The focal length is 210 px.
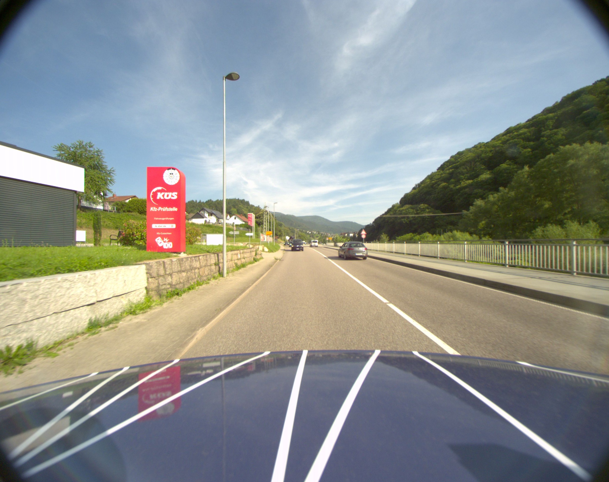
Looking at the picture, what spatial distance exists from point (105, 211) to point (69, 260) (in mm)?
56548

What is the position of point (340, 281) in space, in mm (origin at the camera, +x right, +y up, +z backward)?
(1426, -1547, -8687)

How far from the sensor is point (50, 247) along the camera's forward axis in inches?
301

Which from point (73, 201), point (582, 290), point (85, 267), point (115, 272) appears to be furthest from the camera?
point (73, 201)

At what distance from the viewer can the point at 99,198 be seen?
1631 inches

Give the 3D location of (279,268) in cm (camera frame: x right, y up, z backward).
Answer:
(-165, -157, -1363)

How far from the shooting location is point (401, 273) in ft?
34.3

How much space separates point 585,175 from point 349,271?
78.2m

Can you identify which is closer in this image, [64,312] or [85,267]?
[64,312]

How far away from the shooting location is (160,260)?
6412 millimetres

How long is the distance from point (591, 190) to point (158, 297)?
264 ft

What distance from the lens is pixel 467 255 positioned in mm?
11440

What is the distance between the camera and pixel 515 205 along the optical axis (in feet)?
212

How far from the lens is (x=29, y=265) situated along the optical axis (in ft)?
13.7

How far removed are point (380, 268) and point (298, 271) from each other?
188 inches

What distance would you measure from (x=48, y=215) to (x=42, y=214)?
0.54ft

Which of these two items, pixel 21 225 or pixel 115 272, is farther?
pixel 21 225

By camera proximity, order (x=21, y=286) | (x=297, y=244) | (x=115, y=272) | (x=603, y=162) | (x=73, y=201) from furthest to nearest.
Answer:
(x=603, y=162) > (x=297, y=244) > (x=73, y=201) > (x=115, y=272) > (x=21, y=286)

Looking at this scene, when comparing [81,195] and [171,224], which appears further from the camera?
[81,195]

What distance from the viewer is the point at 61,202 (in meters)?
7.96

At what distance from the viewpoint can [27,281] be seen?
3248mm

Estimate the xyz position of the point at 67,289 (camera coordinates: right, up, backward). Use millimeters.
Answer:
(-3636, -697, -3262)

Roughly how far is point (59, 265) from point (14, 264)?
0.61 meters
